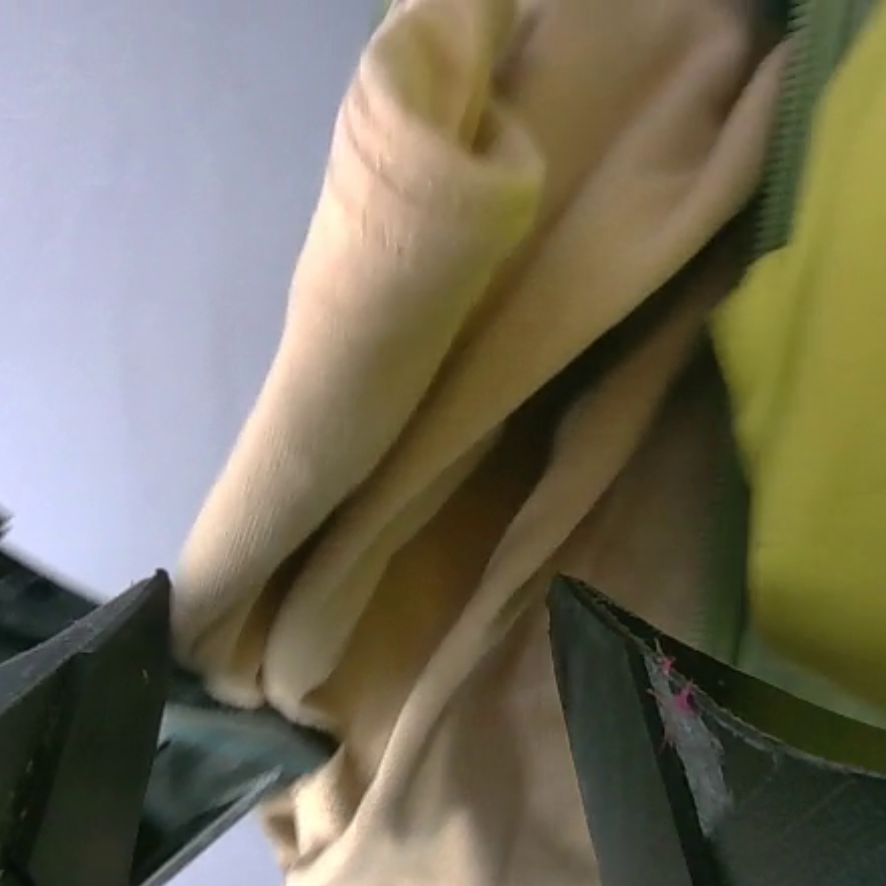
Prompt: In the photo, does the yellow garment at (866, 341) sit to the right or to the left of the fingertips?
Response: right

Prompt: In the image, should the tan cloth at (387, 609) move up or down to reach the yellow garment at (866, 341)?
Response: up

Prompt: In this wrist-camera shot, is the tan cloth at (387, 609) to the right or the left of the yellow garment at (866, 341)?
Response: left

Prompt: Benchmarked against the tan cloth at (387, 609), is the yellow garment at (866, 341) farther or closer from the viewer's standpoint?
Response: closer

